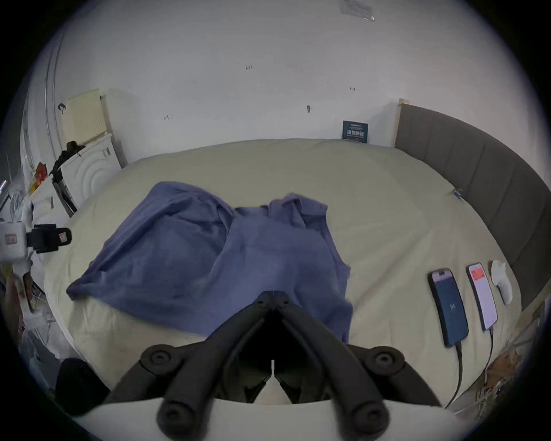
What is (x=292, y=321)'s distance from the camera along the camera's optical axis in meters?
0.072

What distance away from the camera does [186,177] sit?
547 mm

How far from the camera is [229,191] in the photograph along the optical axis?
43.4 centimetres

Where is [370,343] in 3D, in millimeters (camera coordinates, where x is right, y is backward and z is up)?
(126, -150, -162)

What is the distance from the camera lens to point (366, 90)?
2.221ft

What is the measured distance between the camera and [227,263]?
0.217 metres

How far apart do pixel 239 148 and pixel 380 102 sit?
0.933m

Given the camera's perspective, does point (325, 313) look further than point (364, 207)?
No

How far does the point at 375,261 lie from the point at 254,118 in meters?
0.980

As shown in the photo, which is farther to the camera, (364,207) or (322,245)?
(364,207)

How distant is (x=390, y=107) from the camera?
0.709 m

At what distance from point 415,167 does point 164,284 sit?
903 mm

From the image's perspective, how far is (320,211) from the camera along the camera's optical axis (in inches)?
11.53

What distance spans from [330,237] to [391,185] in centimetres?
32.5

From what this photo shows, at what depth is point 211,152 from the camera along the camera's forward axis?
2.606 ft

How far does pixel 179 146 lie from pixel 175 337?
1217 millimetres

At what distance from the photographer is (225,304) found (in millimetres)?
180

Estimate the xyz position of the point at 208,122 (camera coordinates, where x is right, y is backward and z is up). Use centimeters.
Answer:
(-43.3, -87.2, 63.8)

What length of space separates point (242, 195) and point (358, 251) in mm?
301

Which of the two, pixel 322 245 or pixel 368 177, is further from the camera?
pixel 368 177

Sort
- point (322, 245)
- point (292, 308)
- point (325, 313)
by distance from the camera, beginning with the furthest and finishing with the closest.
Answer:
point (322, 245) > point (325, 313) > point (292, 308)

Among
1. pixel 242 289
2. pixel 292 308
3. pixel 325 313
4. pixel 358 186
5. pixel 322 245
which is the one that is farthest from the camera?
pixel 358 186

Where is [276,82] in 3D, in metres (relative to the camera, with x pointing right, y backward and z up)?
(0.004, -0.713, 0.795)
